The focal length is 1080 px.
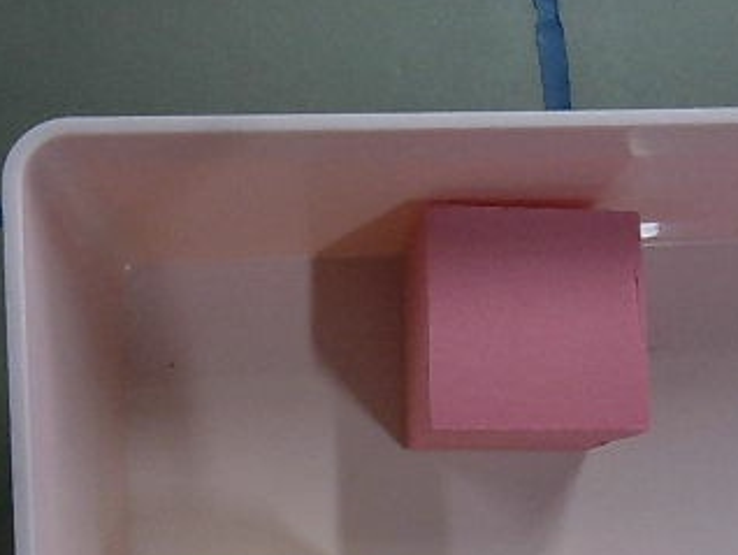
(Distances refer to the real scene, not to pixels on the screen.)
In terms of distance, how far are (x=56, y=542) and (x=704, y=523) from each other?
0.21m

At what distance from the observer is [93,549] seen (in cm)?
28.1

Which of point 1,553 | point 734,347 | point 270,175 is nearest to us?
point 270,175

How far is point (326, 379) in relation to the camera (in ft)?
1.13

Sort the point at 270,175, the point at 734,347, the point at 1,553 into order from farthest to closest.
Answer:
the point at 734,347 > the point at 1,553 > the point at 270,175

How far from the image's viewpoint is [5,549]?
327 millimetres

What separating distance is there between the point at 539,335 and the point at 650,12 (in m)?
0.15

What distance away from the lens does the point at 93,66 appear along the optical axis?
0.36 meters

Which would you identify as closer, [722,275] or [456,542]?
[456,542]

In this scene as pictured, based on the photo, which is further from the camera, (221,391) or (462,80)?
(462,80)

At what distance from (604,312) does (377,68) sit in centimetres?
12.6

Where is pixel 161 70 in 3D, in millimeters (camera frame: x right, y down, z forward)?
(-67, -67, 364)

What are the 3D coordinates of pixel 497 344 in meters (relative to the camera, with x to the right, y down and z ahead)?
(0.035, 0.018, 0.291)

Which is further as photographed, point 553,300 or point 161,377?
point 161,377

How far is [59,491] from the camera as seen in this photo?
9.97 inches

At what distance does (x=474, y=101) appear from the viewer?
37.3cm

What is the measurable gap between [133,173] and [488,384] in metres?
0.11

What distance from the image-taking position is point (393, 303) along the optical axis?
1.154 ft

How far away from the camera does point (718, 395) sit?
1.166 ft

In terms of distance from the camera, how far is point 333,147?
0.880 ft

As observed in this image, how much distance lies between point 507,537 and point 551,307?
88mm

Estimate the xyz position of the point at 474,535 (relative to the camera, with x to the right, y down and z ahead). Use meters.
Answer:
(0.034, 0.082, 0.338)

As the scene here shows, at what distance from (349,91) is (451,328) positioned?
0.11 meters
